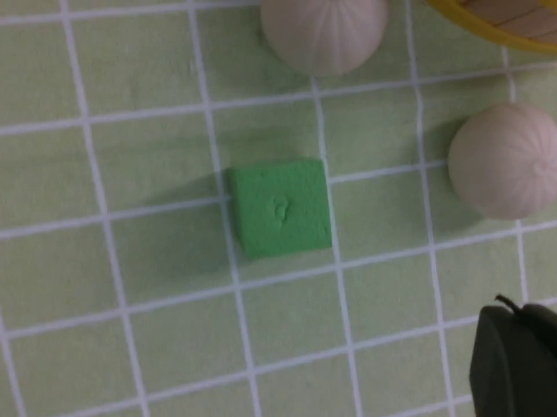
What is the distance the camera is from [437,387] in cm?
25.8

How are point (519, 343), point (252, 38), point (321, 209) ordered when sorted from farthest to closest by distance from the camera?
point (252, 38) > point (321, 209) > point (519, 343)

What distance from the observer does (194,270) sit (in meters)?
0.232

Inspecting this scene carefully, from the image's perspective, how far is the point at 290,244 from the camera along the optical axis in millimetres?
204

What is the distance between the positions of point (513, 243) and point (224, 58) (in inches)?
6.53

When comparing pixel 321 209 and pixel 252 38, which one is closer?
pixel 321 209

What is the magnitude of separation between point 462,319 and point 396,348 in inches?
1.47

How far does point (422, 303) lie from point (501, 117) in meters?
0.095

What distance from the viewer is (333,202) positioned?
241 millimetres

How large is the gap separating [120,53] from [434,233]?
0.162 meters

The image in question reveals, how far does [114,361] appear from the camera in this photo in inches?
9.03

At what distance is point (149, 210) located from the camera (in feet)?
0.742

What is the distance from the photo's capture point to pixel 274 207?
203mm

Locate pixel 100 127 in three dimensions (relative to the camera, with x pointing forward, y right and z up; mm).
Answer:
(220, -72, 33)

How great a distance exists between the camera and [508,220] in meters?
0.232

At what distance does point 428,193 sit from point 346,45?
84 millimetres

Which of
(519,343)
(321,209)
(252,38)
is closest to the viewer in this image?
(519,343)

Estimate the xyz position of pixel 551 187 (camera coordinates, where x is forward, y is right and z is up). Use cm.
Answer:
(22.0, 11.7, 0.9)

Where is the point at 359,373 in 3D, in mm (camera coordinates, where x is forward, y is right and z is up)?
(250, 39, -80)

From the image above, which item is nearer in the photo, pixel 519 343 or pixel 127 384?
pixel 519 343

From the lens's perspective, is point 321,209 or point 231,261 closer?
point 321,209

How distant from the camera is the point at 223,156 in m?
0.230

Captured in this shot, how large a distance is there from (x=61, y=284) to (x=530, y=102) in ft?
0.759
